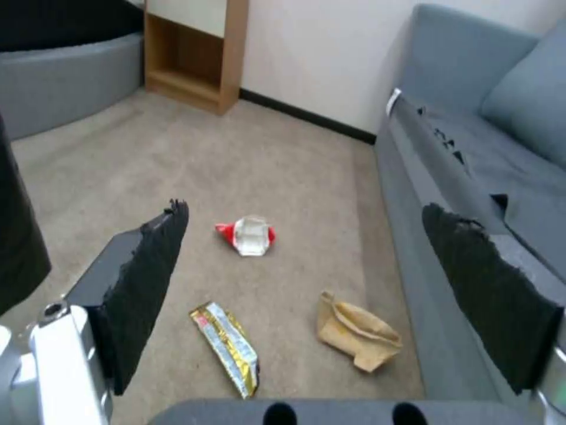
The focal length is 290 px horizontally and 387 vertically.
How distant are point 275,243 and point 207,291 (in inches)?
9.50

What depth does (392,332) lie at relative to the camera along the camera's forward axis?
607 millimetres

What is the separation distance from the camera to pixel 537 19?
1.328 m

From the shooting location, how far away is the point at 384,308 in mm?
749

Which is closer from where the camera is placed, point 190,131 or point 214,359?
point 214,359

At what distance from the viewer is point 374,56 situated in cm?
150.4

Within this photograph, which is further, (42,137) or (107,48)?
(107,48)

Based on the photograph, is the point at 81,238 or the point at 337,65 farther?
the point at 337,65

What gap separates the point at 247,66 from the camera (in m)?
1.623

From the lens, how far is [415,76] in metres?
1.371

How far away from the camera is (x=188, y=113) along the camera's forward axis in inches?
53.28

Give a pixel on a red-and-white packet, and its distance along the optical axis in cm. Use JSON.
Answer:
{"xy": [247, 235], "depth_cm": 76.0}

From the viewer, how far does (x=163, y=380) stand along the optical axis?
0.494 metres

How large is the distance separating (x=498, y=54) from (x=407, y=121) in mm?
608

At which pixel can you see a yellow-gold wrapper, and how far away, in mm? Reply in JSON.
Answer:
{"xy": [227, 345], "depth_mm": 542}

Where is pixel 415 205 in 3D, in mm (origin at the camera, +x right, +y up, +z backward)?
(376, 20, -816)

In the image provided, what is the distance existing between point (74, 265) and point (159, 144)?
1.776ft

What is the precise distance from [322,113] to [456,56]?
0.673m

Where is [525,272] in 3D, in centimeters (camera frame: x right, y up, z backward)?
(6.9, -1.2, -8.2)
